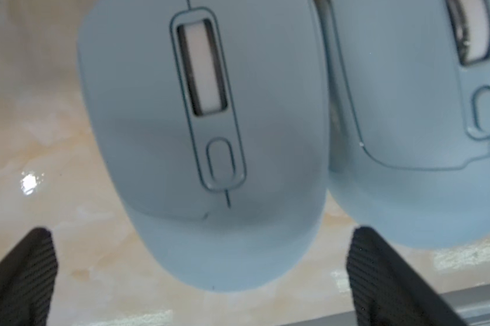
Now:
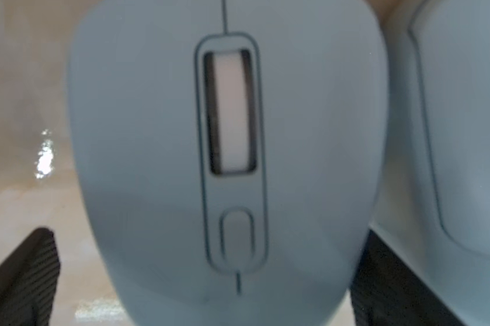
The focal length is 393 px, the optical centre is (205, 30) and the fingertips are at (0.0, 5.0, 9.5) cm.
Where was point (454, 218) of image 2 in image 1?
[370, 139]
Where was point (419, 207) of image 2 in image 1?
[345, 133]
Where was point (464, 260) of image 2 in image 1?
[381, 171]
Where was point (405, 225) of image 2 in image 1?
[339, 152]
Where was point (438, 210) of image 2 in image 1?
[359, 133]
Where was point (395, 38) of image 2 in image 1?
[320, 2]
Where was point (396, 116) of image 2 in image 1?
[328, 61]
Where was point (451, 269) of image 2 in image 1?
[374, 180]
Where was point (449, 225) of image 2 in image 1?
[368, 145]
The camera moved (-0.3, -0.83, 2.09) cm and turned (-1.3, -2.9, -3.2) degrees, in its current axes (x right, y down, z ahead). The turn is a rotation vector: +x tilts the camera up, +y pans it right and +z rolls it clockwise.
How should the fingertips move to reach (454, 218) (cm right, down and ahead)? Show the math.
Same point in image 1: (370, 139)
Lens distortion: small
Without the rotation = (370, 139) rotated by (1.3, 2.9, 3.2) degrees = (387, 142)
Shift in y = 142 - 218 = -76 px
Pixels from centre = 142 - 30 = 112 px
Depth = (focal length * move down - pixels from centre * move ahead) / shift = (393 * (-0.83) - 112 * 2.09) / (-76) = (-326.19 - 234.08) / (-76) = -560.27 / (-76) = 7.4 cm
Right of the camera ≈ 4.7 cm
Down from the camera ≈ 3.3 cm
Offset = (right, down, depth) - fingertips = (4.7, 3.3, 7.4) - (0.0, 5.0, 9.5) = (4.7, -1.7, -2.1) cm
Between the fingers? no
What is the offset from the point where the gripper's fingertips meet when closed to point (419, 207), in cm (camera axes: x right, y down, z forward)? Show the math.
Same point in image 1: (345, 133)
Lens distortion: small
Without the rotation = (345, 133) rotated by (1.3, 2.9, 3.2) degrees = (361, 134)
Shift in y = 134 - 207 = -73 px
Pixels from centre = 134 - 30 = 104 px
Depth = (focal length * move down - pixels from centre * move ahead) / shift = (393 * (-0.83) - 104 * 2.09) / (-73) = (-326.19 - 217.36) / (-73) = -543.55 / (-73) = 7.4 cm
Right of the camera ≈ 4.1 cm
Down from the camera ≈ 3.1 cm
Offset = (right, down, depth) - fingertips = (4.1, 3.1, 7.4) - (0.0, 5.0, 9.5) = (4.1, -1.9, -2.1) cm
Between the fingers? no
